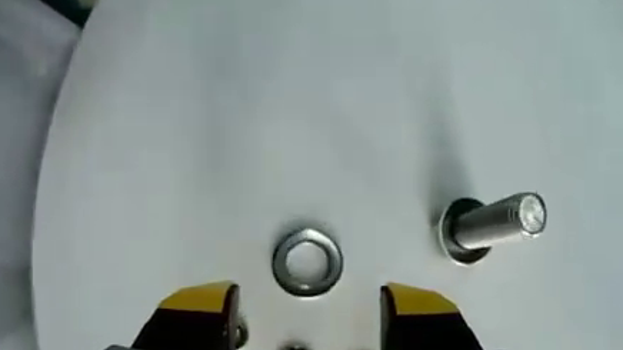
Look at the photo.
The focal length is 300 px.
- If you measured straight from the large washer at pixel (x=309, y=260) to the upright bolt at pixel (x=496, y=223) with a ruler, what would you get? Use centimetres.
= 9.2
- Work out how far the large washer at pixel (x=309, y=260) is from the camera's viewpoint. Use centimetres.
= 15.0
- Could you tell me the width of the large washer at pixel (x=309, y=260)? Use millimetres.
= 36
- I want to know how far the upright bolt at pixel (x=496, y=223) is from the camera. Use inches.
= 4.0
